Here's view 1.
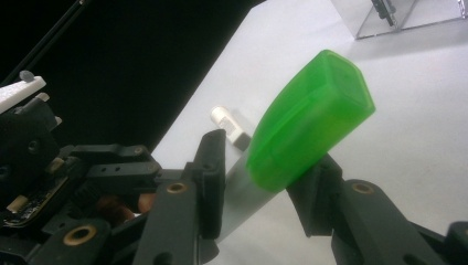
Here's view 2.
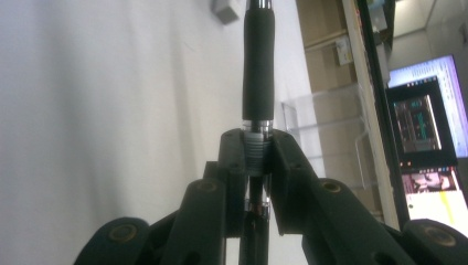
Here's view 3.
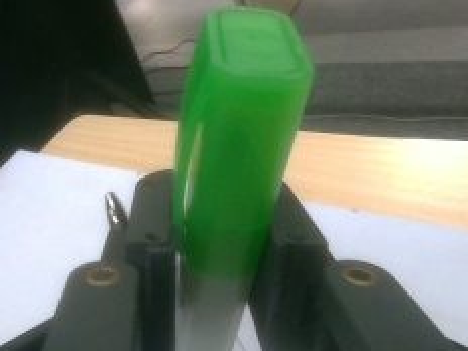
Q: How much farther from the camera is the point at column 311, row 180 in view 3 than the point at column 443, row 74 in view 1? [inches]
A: 8.9 in
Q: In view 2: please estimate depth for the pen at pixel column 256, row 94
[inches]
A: 3.7 in
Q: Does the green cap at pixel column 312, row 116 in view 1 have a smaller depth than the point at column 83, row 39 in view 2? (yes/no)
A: yes
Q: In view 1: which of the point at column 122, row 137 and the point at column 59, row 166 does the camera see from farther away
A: the point at column 122, row 137
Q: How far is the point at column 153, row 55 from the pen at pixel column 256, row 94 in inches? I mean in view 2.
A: 3.8 in
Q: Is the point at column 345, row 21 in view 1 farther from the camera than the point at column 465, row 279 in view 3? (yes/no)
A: no
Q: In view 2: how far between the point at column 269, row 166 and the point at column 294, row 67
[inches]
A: 14.5 in
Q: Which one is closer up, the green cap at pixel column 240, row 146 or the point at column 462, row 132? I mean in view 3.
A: the green cap at pixel column 240, row 146
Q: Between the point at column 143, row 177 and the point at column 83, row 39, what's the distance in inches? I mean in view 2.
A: 3.1 in
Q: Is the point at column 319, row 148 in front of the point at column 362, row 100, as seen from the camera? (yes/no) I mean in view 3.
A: yes
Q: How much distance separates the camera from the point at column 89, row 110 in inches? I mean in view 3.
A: 57.0 in
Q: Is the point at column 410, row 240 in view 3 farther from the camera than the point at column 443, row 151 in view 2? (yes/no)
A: no
